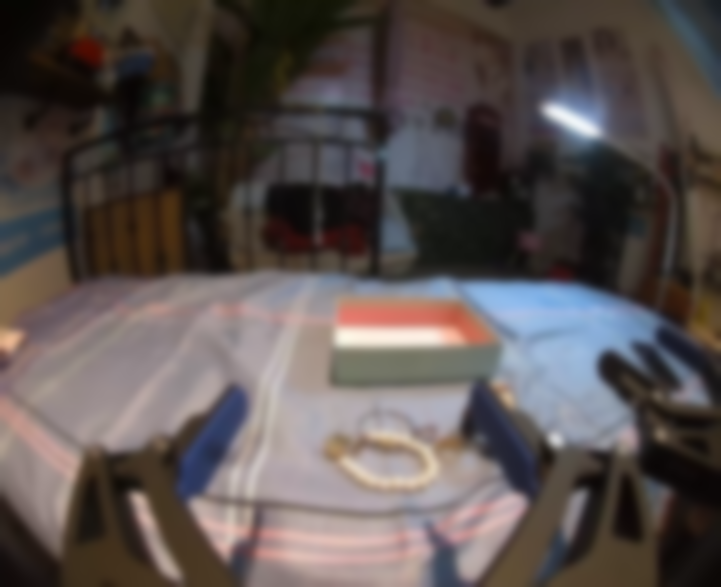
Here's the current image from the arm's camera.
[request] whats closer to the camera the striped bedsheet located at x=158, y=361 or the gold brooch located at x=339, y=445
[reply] the gold brooch
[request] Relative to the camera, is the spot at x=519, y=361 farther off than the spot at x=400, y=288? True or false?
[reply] false
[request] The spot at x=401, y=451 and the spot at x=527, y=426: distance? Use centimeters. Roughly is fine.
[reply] about 16 centimetres
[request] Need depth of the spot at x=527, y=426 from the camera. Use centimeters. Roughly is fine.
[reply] about 7 centimetres
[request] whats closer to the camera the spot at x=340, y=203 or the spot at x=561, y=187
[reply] the spot at x=340, y=203
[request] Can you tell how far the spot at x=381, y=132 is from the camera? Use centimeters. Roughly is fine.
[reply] about 84 centimetres
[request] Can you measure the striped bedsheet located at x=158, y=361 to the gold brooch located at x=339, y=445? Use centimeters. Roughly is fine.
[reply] about 25 centimetres
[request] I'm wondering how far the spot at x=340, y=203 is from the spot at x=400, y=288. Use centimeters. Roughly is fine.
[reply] about 126 centimetres
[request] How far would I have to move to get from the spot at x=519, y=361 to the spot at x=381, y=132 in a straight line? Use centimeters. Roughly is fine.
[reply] about 86 centimetres
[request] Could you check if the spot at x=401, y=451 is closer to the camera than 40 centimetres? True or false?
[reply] true
